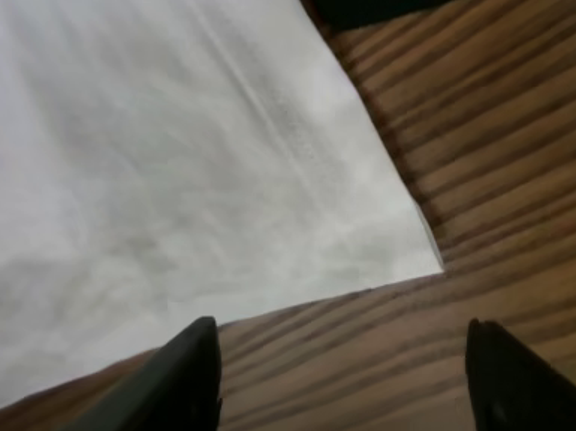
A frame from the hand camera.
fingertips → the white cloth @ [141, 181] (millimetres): 90
